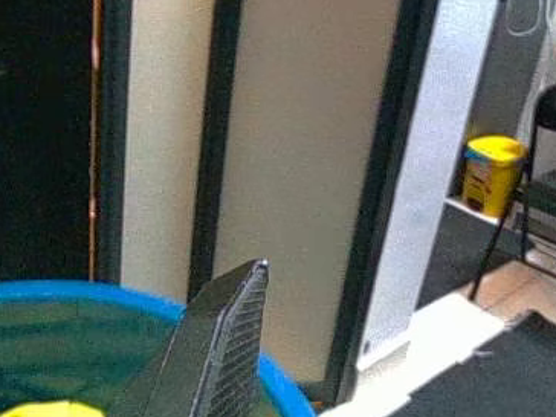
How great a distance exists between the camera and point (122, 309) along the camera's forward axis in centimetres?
41.3

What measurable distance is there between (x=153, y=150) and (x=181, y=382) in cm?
88.6

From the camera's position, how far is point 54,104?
472 millimetres

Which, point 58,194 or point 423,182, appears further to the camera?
point 423,182

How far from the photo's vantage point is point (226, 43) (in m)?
0.924

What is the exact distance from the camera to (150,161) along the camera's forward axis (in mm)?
948

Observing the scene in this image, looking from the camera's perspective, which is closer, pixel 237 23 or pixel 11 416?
pixel 11 416

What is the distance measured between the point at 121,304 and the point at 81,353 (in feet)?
0.142

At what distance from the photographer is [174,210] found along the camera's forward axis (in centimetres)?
99.9

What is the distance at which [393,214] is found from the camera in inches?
47.81

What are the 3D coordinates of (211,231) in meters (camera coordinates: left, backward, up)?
(0.104, -1.008, -0.036)

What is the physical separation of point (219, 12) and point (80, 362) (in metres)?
0.625

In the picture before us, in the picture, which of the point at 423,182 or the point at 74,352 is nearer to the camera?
the point at 74,352

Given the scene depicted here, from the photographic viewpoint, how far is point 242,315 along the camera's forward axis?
93mm

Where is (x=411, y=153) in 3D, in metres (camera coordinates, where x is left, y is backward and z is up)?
(-0.260, -1.182, 0.107)

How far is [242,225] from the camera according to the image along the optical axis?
40.32 inches

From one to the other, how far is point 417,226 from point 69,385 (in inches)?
38.61

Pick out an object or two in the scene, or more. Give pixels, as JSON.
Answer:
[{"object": "yellow bucket", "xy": [495, 171]}]
